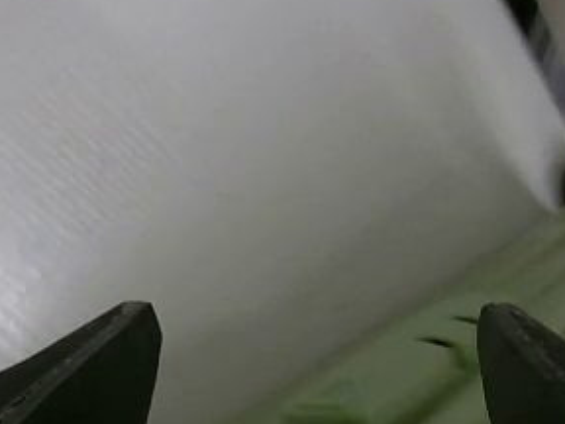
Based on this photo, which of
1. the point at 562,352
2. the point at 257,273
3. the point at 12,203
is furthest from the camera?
the point at 257,273

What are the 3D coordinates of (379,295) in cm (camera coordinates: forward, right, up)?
(34.5, 4.4, -3.8)

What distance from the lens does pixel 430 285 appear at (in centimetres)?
37.4

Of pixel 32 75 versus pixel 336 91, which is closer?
pixel 32 75

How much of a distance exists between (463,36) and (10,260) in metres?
0.291

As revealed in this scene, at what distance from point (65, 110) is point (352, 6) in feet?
0.530

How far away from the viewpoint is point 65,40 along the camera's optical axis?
24.6cm

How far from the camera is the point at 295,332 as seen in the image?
304 mm

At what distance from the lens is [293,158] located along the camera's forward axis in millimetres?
314

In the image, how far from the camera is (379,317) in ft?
1.126

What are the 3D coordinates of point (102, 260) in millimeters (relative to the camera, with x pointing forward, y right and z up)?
(246, -56, -15)

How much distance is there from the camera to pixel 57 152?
23.9 cm

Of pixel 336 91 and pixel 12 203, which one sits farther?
pixel 336 91

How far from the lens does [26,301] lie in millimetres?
227

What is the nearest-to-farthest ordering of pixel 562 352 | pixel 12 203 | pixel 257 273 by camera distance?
pixel 562 352 < pixel 12 203 < pixel 257 273

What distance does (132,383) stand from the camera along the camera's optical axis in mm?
134

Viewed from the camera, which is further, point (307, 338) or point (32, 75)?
point (307, 338)

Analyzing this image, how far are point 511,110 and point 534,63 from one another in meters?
0.053

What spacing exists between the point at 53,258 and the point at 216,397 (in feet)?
0.255

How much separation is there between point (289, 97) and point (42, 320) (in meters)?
0.138

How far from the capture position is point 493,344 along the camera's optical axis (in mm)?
134

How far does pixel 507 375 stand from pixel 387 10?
28.1cm

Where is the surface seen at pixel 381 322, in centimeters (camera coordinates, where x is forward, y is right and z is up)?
(34.3, 4.5, -5.0)
